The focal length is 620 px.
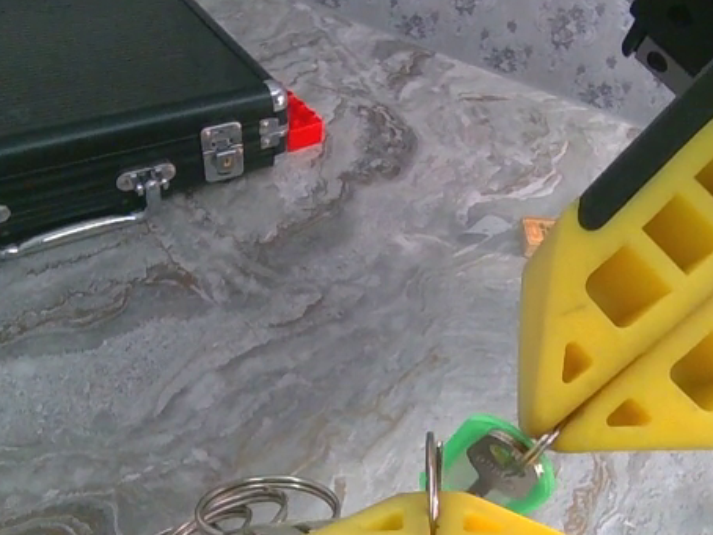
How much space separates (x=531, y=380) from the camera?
10.0 cm

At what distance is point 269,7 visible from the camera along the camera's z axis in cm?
66.6

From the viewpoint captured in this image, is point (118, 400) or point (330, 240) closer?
point (118, 400)

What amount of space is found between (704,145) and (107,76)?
39.7 centimetres

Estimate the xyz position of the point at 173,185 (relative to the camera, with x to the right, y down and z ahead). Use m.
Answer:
(-0.118, -0.053, 0.419)

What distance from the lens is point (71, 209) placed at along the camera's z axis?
0.39 metres

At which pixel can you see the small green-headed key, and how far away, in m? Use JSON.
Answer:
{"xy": [495, 469], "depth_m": 0.110}

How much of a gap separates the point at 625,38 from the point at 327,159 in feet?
1.16

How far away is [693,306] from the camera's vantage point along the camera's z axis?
0.09 meters

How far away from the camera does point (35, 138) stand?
36.0 cm

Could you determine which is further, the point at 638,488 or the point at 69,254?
the point at 69,254

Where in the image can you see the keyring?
[233,524]

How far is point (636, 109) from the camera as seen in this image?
2.148ft

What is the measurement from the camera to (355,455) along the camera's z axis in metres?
0.31

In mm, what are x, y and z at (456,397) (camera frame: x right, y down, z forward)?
(57, 74, 342)

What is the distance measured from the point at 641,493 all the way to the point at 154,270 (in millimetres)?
309

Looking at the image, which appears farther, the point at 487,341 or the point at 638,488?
the point at 487,341

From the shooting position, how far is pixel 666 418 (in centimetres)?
9.1

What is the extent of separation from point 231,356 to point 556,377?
0.28 meters
